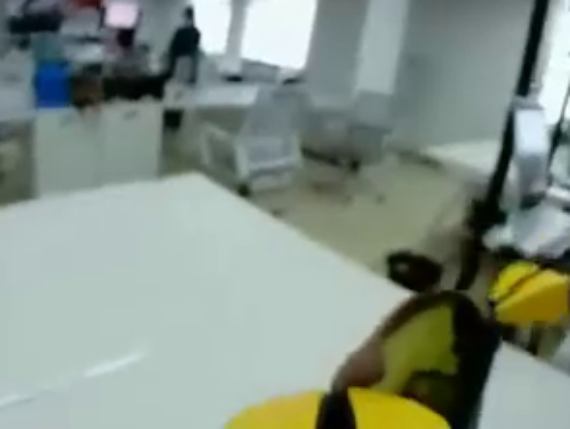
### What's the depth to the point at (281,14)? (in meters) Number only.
5.09

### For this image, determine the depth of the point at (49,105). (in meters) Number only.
2.02

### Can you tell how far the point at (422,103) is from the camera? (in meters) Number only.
4.66

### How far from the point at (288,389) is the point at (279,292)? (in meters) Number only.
0.22

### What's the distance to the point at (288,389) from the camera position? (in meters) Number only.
0.48

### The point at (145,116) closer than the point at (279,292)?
No

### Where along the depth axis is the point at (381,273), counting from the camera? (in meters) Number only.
2.31

